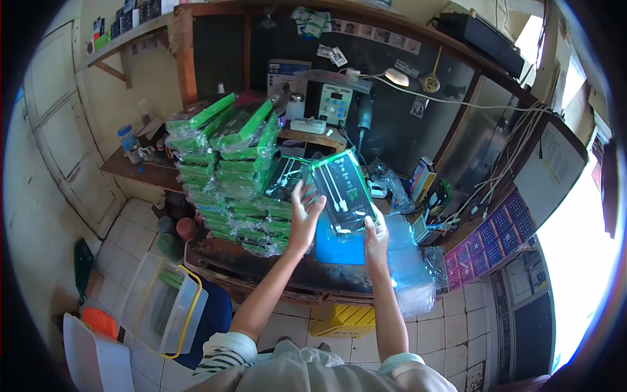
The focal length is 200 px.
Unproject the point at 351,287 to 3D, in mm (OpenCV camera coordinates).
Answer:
(122, 299, 549)

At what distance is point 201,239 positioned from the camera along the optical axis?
1.953 feet

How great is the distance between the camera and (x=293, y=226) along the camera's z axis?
0.374 metres

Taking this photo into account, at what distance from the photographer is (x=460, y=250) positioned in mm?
535

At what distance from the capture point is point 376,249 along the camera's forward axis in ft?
1.218

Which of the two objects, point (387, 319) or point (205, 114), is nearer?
point (387, 319)

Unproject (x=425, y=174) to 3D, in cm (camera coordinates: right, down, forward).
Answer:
(47.6, -5.8, 73.8)

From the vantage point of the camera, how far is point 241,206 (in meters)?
0.515

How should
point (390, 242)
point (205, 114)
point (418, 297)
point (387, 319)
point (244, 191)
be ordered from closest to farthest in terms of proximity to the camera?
1. point (387, 319)
2. point (205, 114)
3. point (244, 191)
4. point (418, 297)
5. point (390, 242)

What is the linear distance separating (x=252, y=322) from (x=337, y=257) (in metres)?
0.367

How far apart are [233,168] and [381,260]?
36.9 cm

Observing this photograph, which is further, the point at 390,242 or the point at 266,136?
the point at 390,242

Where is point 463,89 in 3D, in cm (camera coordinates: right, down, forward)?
(59.7, -38.9, 54.4)

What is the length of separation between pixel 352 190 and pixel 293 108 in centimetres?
30.6

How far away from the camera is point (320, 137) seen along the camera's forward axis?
1.746 ft

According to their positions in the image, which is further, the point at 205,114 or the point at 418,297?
the point at 418,297

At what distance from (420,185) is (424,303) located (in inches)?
19.48

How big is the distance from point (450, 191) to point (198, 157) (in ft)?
2.831

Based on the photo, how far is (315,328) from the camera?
0.973m

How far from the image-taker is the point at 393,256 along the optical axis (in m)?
0.627

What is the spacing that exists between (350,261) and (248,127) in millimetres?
495

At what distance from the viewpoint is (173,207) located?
1.264m

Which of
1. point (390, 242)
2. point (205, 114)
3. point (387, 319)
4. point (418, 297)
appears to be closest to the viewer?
point (387, 319)
